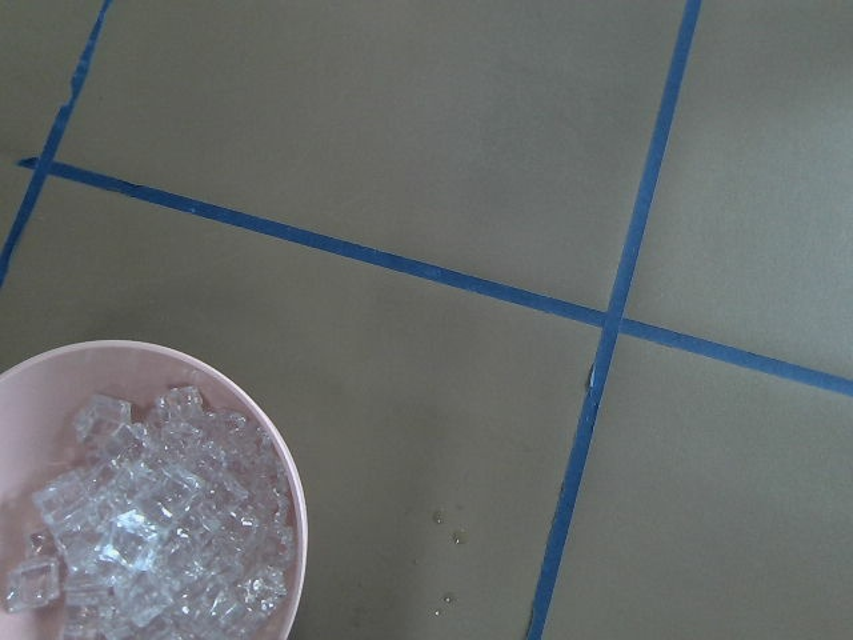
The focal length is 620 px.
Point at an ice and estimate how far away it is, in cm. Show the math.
Position in the image: (33, 580)
Opposite edges: (31, 558), (33, 607)
Span in the image = sqrt((33 - 31)**2 + (607 - 558)**2) = 49 px
Actual span ~ 2.6 cm
Distance from the camera = focal length * actual span / span in the image = 620 * 2.6 / 49 = 32.9 cm
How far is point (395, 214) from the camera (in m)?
0.41
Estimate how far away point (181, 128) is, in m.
0.43
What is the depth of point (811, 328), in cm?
39.5
